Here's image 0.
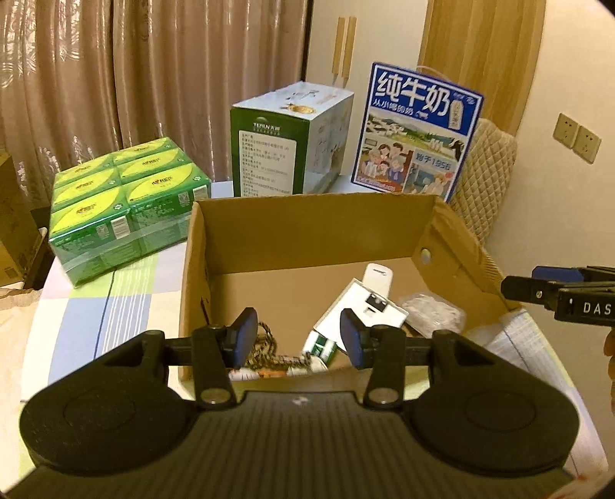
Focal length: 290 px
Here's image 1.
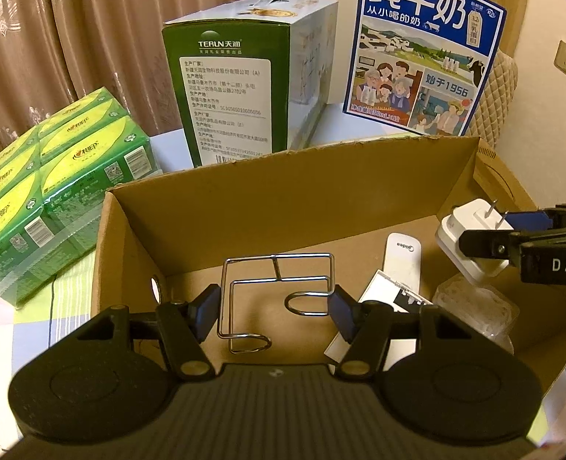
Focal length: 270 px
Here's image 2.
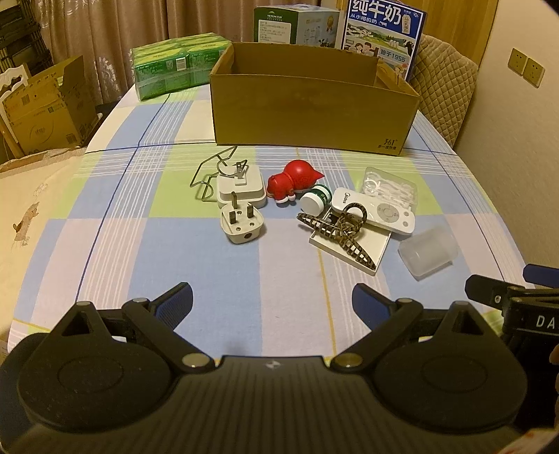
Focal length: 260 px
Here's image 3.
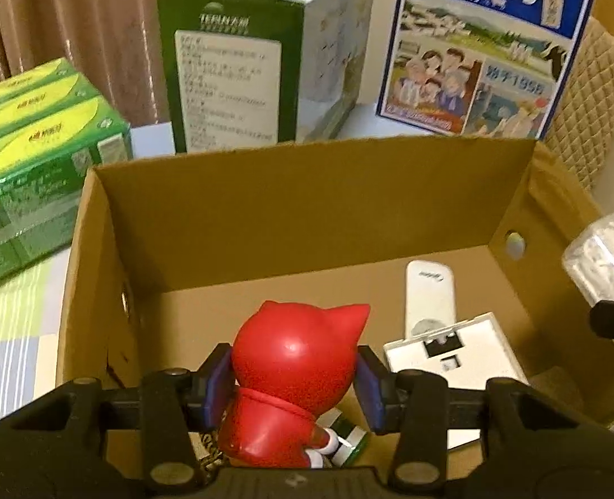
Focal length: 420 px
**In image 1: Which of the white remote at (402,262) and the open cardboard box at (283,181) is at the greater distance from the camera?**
The white remote.

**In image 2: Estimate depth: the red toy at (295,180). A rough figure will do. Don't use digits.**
Thirty-three centimetres.

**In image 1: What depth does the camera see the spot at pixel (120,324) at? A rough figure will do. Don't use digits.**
Seven centimetres.

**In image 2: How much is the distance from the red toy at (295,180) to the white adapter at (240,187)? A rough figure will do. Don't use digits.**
Seven centimetres.

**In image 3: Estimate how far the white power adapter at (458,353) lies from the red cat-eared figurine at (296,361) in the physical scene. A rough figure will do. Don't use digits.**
Nineteen centimetres.

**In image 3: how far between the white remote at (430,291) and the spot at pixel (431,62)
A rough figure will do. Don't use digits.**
Thirty centimetres.

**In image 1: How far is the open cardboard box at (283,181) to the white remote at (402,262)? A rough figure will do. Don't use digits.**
Fifteen centimetres.

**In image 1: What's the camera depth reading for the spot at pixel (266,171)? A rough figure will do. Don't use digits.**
Eighteen centimetres.

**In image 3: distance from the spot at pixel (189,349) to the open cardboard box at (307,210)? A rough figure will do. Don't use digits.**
Thirteen centimetres.

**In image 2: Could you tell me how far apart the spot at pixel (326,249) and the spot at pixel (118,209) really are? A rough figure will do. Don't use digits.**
Twenty-nine centimetres.

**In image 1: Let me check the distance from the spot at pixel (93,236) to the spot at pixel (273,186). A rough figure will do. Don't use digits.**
Twenty-two centimetres.

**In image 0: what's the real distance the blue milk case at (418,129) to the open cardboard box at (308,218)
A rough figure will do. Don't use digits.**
Thirty-three centimetres.

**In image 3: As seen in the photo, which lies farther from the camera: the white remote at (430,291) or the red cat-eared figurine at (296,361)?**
The white remote.

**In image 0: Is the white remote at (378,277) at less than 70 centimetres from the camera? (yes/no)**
Yes.

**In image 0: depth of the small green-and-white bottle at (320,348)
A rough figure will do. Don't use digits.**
Thirty-one centimetres.

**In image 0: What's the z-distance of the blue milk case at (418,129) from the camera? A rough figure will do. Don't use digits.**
Fifty centimetres.

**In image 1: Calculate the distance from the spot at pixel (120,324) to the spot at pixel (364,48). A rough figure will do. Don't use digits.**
Forty-five centimetres.

